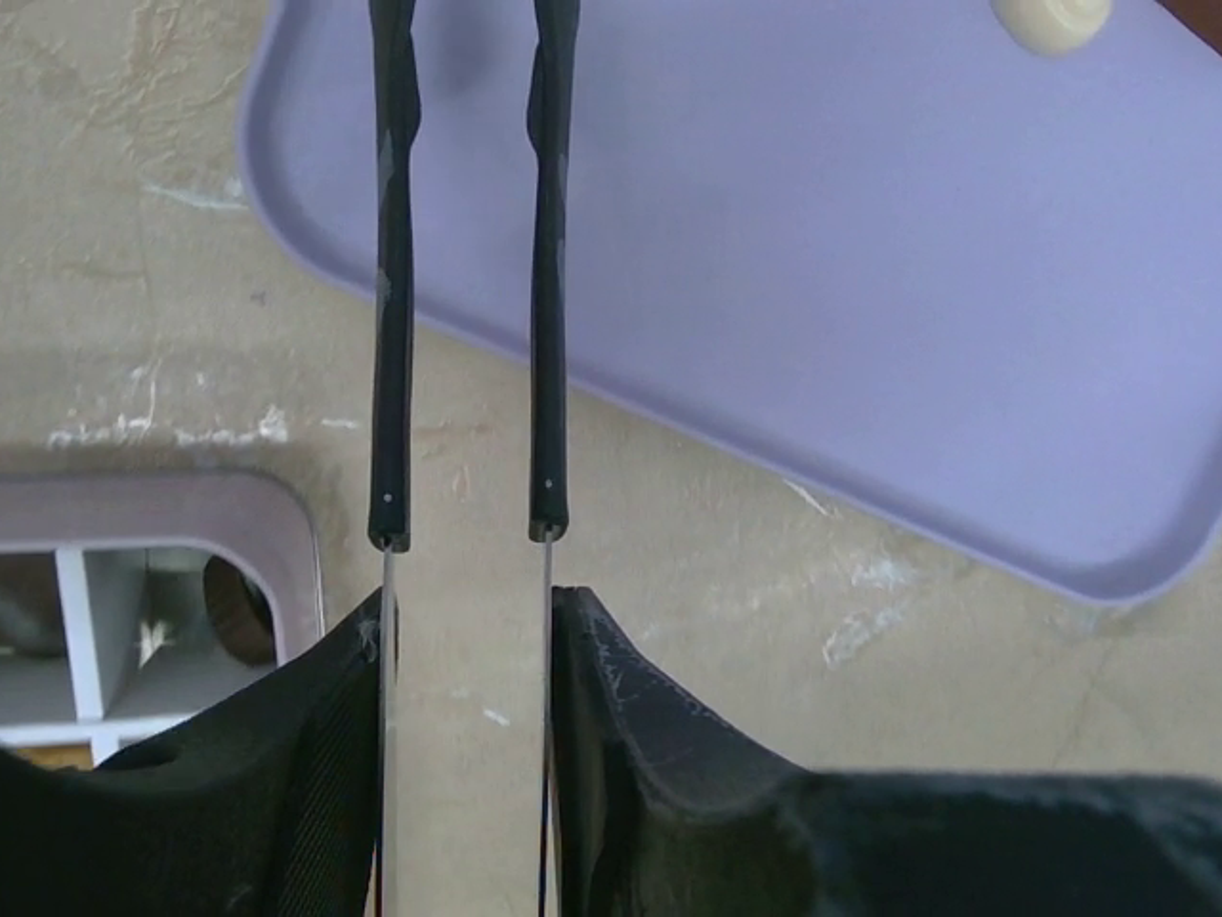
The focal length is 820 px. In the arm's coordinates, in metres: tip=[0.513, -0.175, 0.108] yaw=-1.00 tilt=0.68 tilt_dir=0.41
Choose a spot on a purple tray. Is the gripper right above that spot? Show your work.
Purple tray: pixel (951, 258)
Spot straight below the gripper: (464, 504)
Offset right in the image ≈ 0.139 m
Offset up in the image ≈ 0.070 m
Image right, in the arm's axes = (cos(yaw), sin(yaw)) = (cos(-1.00), sin(-1.00)) = (0.540, -0.841)
Image up, in the arm's axes = (-sin(yaw), cos(yaw)) = (0.841, 0.540)
Move = offset right · image right + offset up · image up = 0.139 · (0.540, -0.841) + 0.070 · (0.841, 0.540) = (0.134, -0.079) m
New position = tip + move = (0.513, -0.175) + (0.134, -0.079) = (0.647, -0.254) m
Distance to move = √(0.134² + (-0.079)²) = 0.156 m
Lined up (within 0.02 m)? 0.156 ≥ 0.02, so no
